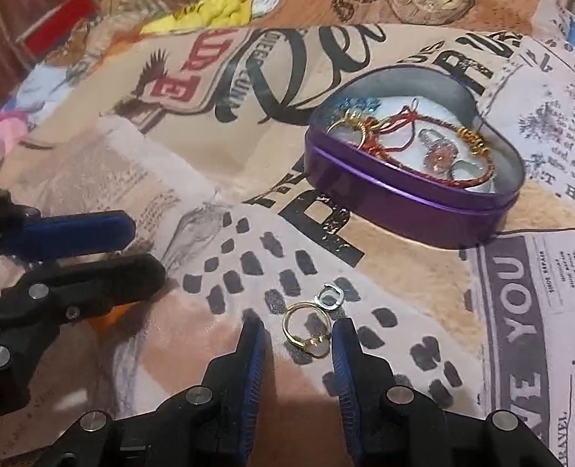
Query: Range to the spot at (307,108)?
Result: 213 millimetres from the camera.
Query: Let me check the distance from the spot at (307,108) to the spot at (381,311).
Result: Around 142 millimetres.
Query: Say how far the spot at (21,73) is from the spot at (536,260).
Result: 1783 millimetres or so.
